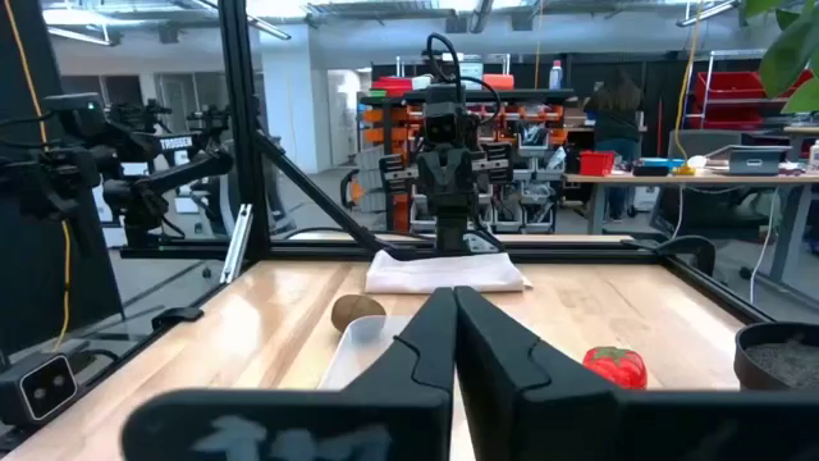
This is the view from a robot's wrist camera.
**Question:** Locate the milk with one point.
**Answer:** No milk visible.

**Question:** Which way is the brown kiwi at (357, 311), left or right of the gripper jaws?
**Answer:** Left.

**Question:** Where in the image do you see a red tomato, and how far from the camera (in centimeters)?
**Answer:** (614, 365), 35.7 cm

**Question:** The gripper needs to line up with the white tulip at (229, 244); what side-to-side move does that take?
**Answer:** No white tulip in view.

